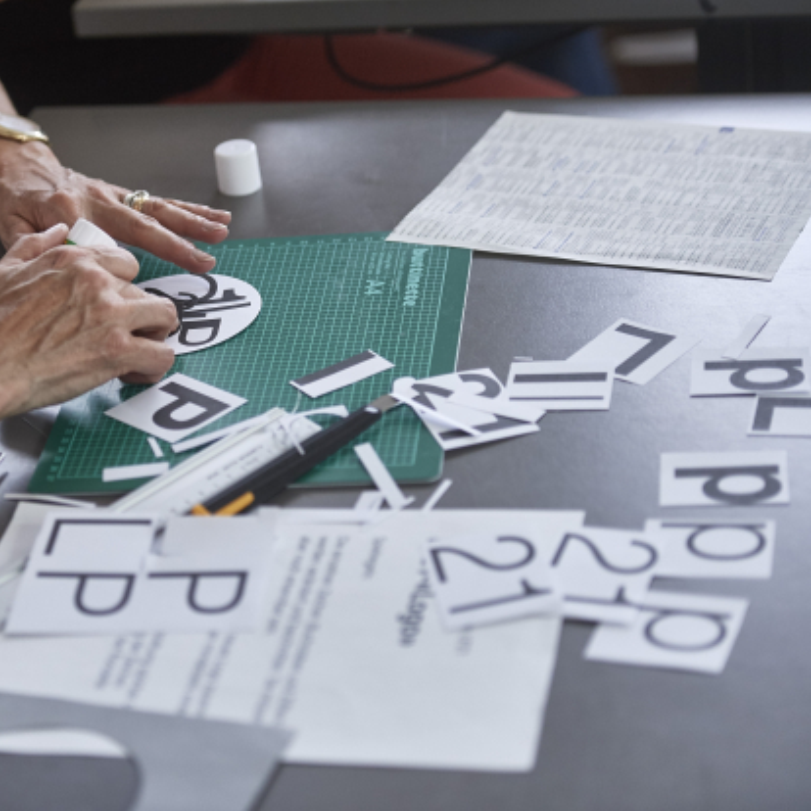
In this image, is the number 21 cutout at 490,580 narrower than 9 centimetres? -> Yes.
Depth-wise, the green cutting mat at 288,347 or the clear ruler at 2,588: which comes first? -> The clear ruler.
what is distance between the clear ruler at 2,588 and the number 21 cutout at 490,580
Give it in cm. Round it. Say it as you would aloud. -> Twenty-four centimetres.
